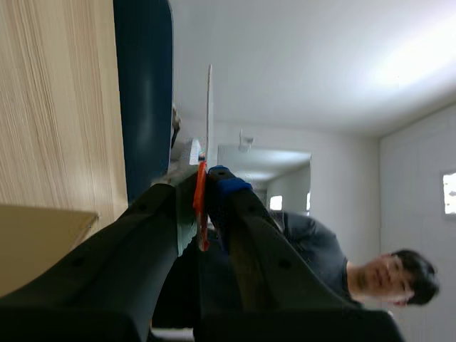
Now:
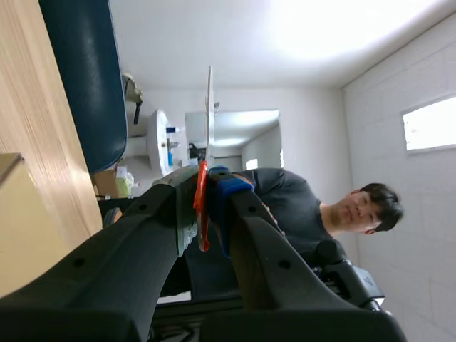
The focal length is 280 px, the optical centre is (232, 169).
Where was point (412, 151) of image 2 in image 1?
[451, 215]
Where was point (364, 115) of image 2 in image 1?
[400, 170]
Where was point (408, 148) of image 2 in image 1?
[447, 211]
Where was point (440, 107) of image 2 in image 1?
out of view
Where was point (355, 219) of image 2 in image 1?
[384, 285]
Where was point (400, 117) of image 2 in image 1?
[439, 178]
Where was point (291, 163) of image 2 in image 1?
[318, 208]
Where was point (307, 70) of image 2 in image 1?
[345, 118]
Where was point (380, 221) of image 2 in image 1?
[412, 292]
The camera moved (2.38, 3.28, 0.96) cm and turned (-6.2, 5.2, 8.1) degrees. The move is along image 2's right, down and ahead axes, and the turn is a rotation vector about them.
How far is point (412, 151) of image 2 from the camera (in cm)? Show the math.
In image 1: (451, 215)
Lens distortion: too large to triangulate
Depth ≈ 207.0 cm
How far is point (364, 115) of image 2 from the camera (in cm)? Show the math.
In image 1: (400, 170)
Lens distortion: small
With the camera's turn undone = (400, 170) rotated by (6.2, -5.2, -8.1) degrees = (365, 119)
Shift in y = 119 − 115 = 4 px, too small to triangulate
Depth ≈ 261.4 cm
